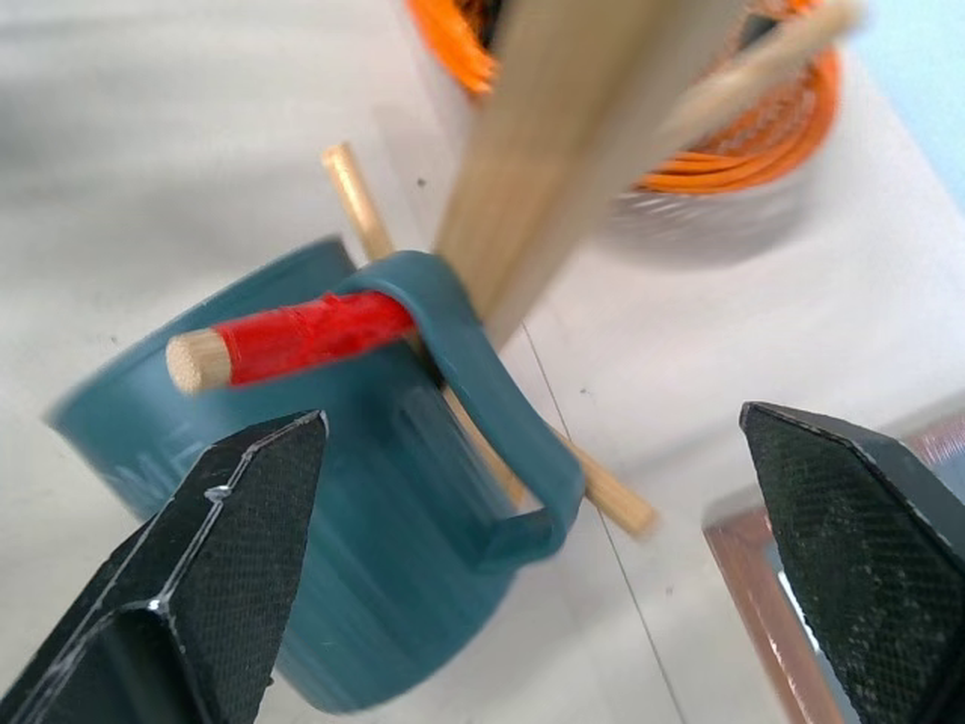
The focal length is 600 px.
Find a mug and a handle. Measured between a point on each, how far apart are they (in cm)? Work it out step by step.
Mug: at (419, 543), depth: about 13.6 cm
Handle: at (531, 436), depth: about 12.4 cm
Offset across the image: about 3.6 cm
Depth offset = 13.6 - 12.4 = 1.2 cm
Distance = sqrt(offset across the image^2 + depth offset^2) = sqrt(3.6^2 + 1.2^2) = 3.8 cm
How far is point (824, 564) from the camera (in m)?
0.079
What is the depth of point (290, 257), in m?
0.131
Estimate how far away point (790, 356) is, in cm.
34.7
